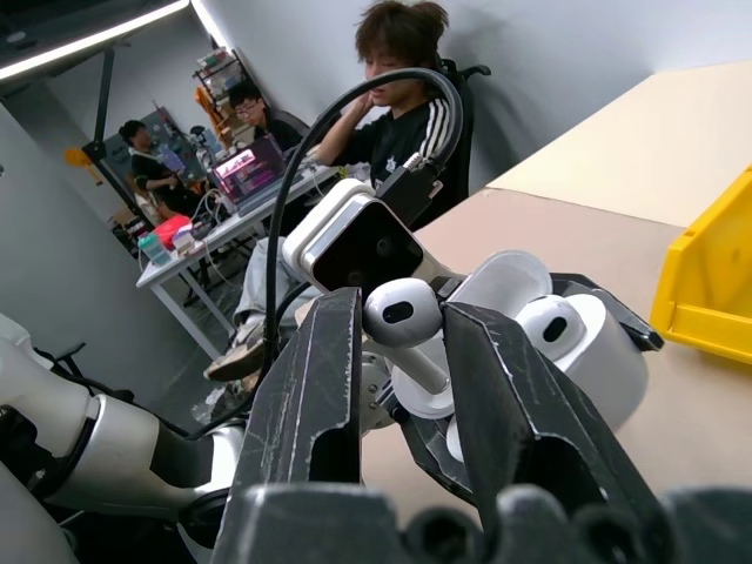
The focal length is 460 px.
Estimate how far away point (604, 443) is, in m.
0.061
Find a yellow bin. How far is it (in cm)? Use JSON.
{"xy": [703, 296], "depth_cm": 31.5}
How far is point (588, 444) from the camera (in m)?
0.060
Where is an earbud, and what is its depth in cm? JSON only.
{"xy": [552, 323], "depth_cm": 11.6}
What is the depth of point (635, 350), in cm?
12.2
